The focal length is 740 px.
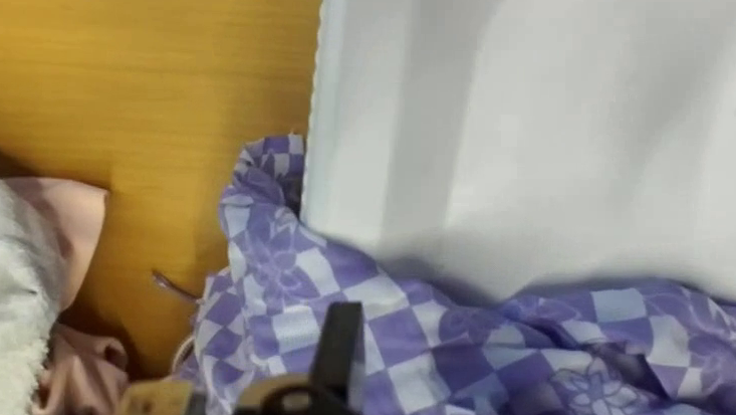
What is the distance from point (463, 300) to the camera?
0.235 meters

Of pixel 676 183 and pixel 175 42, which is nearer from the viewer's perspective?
pixel 676 183

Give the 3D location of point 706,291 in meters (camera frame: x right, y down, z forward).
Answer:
(0.110, 0.027, 0.229)

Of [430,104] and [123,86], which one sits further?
[123,86]

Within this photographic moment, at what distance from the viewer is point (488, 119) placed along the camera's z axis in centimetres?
21.4

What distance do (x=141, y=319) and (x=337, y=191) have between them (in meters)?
0.243

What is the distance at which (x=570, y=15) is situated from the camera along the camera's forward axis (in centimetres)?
20.2

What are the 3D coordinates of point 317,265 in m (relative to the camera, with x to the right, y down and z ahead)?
(-0.015, 0.018, 0.227)

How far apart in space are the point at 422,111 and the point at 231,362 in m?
0.124

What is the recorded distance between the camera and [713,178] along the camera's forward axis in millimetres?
215

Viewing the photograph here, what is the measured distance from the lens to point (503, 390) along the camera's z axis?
220 mm

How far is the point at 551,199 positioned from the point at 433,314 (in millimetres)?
50

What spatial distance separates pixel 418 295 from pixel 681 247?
8.5 cm

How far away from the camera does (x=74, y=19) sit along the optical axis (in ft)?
1.207

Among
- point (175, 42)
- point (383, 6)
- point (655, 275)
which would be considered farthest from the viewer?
point (175, 42)

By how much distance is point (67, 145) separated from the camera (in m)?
0.391

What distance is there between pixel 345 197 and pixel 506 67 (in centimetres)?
6.0

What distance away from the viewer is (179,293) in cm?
41.4

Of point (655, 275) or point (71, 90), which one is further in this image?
point (71, 90)

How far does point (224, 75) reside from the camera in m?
0.370

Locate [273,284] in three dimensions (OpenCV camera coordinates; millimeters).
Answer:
(-29, 25, 235)

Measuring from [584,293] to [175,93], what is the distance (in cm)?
23.5

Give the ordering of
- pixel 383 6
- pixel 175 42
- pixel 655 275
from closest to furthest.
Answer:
pixel 383 6, pixel 655 275, pixel 175 42
